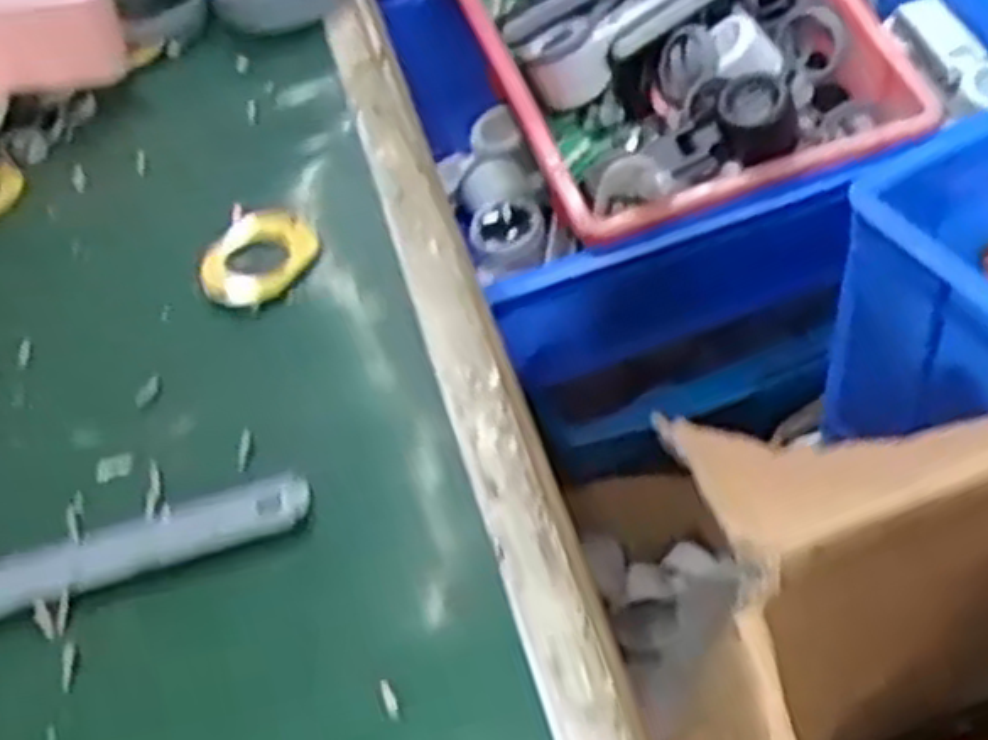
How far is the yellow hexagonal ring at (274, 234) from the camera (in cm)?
39.0
